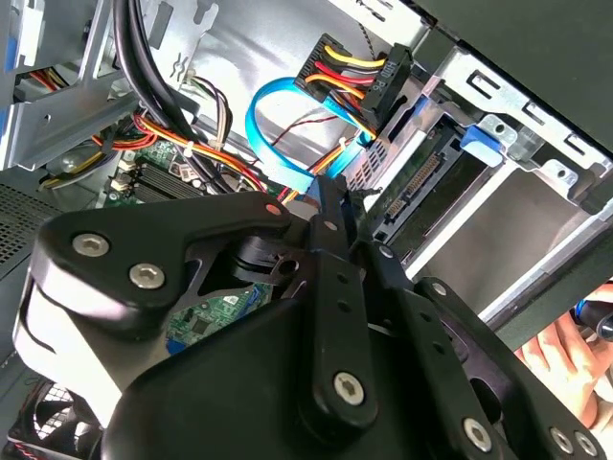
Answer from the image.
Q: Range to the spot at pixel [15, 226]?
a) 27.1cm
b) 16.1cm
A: a
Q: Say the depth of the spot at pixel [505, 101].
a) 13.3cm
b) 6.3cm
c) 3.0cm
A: a
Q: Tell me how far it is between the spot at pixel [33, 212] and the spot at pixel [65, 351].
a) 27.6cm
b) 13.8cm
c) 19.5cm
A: a
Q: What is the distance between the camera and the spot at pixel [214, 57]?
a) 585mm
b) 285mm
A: b
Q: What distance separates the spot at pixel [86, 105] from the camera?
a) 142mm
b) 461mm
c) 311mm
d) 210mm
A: d
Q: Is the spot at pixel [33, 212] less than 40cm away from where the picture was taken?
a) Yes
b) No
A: a
